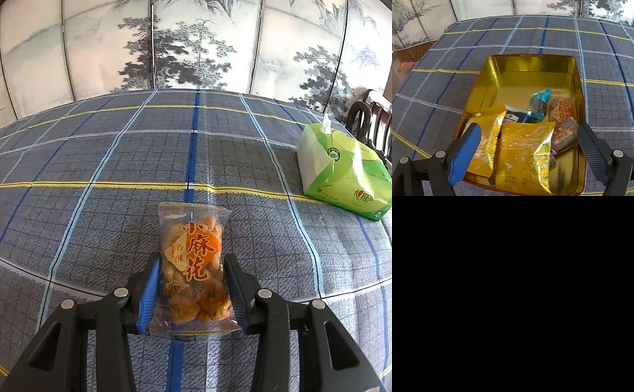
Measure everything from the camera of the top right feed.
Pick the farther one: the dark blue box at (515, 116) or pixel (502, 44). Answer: pixel (502, 44)
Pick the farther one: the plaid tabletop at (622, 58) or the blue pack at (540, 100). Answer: plaid tabletop
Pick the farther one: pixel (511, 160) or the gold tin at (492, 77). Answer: gold tin at (492, 77)
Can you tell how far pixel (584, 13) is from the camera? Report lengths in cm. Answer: 75.3
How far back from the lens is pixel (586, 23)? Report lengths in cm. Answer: 40.1
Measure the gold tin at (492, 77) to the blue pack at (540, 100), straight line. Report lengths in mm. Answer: 126
